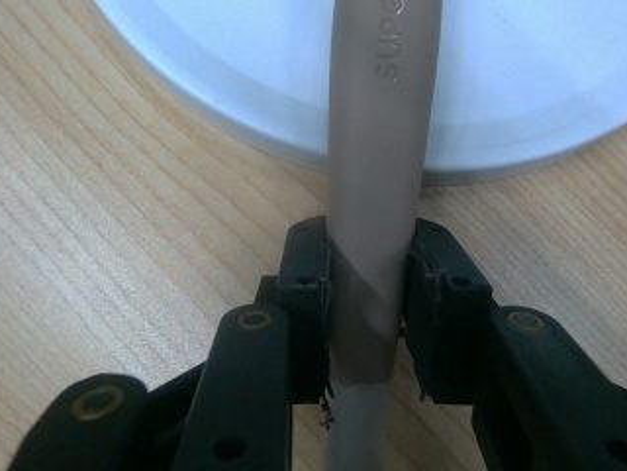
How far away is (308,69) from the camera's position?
0.111m

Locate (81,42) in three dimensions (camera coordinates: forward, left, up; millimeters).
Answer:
(121, 66, 55)

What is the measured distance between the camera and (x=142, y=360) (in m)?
0.109

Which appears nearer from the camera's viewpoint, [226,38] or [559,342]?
[559,342]

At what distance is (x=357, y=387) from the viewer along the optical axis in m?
0.085

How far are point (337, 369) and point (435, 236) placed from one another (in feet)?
0.111

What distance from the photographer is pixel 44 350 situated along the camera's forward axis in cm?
10.9

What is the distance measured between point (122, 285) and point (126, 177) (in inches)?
1.14

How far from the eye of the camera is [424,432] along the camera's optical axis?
0.108 meters

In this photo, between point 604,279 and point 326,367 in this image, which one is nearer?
point 326,367

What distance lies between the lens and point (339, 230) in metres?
0.082

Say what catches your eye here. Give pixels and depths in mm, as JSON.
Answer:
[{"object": "wooden table", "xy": [55, 197], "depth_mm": 115}, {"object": "spatula", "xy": [377, 177], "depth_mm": 75}]

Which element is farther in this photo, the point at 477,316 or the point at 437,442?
the point at 437,442

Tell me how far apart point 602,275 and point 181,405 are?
0.112m

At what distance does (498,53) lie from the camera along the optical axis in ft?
0.366

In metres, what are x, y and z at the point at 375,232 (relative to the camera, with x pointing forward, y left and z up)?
(0.079, -0.012, 0.001)

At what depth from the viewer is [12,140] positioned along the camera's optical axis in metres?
0.117

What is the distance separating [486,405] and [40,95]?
13.4 centimetres
